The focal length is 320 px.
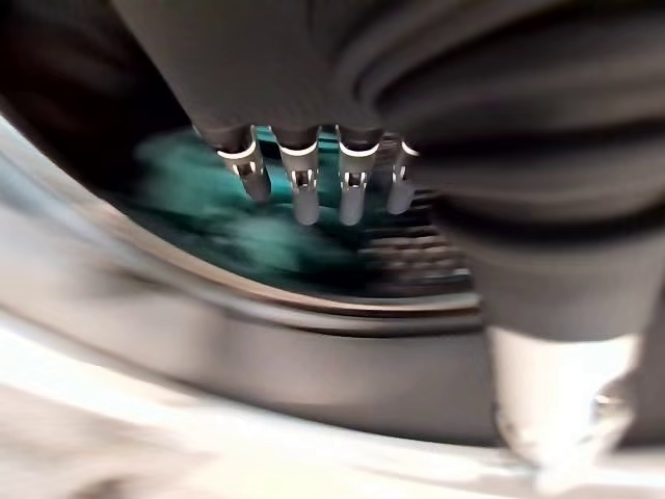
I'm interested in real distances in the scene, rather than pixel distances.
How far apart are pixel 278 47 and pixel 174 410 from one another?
12.1 centimetres

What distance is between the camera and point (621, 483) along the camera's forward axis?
145 millimetres

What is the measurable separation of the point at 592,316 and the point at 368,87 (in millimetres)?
67

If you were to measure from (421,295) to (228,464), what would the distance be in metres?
0.12

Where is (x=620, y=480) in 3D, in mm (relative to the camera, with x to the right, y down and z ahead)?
(126, 95, 145)

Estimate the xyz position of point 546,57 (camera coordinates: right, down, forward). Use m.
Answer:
(0.027, -0.028, 0.042)

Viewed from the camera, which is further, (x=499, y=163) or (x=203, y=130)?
(x=203, y=130)

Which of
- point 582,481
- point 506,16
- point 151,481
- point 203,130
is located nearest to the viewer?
point 506,16

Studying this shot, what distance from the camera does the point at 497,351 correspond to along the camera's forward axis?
0.09 meters

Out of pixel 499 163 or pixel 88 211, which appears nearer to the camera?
pixel 499 163

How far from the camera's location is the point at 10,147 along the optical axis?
0.11 m

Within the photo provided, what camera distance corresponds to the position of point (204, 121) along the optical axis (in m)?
0.09

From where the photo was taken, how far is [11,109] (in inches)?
4.01

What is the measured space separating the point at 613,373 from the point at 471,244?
0.182ft

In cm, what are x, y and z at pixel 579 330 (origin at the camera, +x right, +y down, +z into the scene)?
(5.3, 1.4, 7.3)

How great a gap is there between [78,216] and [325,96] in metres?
0.11

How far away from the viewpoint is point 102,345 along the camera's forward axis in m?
0.14

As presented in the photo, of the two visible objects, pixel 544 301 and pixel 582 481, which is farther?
pixel 582 481

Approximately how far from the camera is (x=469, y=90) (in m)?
0.05

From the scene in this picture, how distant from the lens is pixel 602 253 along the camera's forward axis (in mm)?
61

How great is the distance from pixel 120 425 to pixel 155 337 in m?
0.04

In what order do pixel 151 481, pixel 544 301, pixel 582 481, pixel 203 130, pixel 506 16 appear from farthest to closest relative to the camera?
pixel 582 481, pixel 151 481, pixel 203 130, pixel 544 301, pixel 506 16

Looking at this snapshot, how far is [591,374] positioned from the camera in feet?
0.27
